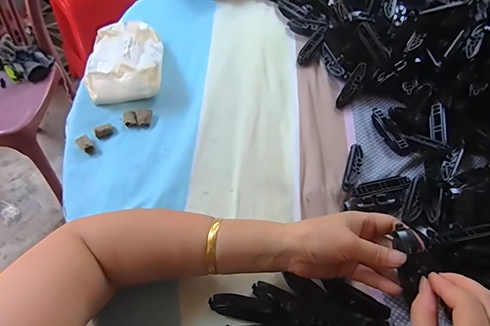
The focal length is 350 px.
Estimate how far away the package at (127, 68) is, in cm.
51.0
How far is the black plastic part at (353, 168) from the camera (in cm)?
45.2
